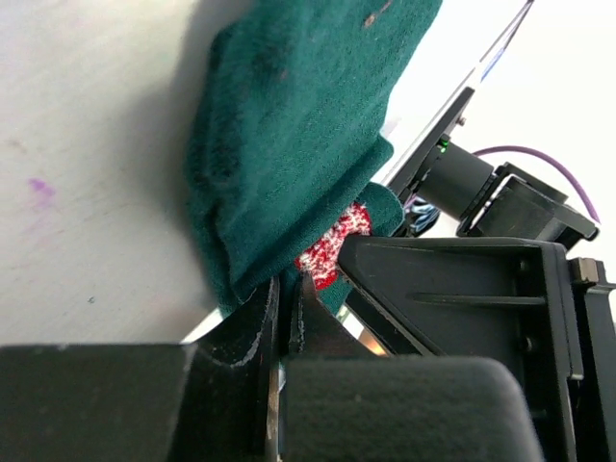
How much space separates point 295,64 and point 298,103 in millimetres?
14

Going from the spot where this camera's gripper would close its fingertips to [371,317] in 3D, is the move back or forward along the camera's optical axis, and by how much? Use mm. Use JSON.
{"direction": "forward", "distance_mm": 28}

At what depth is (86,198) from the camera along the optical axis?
0.06m

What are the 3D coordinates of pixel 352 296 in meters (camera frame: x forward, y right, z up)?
(0.180, 0.022, -0.030)

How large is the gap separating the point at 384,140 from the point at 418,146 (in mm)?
212

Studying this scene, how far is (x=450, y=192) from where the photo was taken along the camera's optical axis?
357 millimetres

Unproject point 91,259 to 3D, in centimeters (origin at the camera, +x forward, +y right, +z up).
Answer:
(6.5, -3.7, -0.5)

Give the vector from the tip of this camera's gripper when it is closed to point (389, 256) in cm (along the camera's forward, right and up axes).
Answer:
(0.3, 3.9, 0.8)

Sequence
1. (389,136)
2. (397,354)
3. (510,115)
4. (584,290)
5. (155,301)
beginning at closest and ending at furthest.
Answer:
(155,301), (584,290), (397,354), (389,136), (510,115)

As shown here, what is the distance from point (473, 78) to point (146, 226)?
430 millimetres

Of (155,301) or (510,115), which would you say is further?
(510,115)

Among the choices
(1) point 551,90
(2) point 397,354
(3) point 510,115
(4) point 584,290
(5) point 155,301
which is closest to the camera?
(5) point 155,301

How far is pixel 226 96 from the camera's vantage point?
0.07 meters

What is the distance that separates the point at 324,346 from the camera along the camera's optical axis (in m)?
0.08

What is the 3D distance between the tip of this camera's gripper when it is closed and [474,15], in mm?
209

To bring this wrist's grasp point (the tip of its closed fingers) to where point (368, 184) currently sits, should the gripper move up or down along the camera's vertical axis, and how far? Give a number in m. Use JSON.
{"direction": "up", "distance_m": 0.039}

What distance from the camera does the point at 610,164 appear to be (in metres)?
0.56

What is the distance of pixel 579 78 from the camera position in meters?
0.50

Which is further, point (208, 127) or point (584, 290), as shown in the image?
point (584, 290)

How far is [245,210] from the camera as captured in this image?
0.10 metres

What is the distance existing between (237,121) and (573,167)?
68.5 cm

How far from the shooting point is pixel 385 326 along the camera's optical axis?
17.5 centimetres

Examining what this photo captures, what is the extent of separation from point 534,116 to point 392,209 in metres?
0.55

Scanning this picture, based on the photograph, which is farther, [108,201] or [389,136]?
[389,136]

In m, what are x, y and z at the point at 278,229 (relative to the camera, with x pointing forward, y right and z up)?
(0.129, -0.010, 0.001)

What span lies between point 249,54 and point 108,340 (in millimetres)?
69

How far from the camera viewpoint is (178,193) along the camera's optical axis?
7.6 centimetres
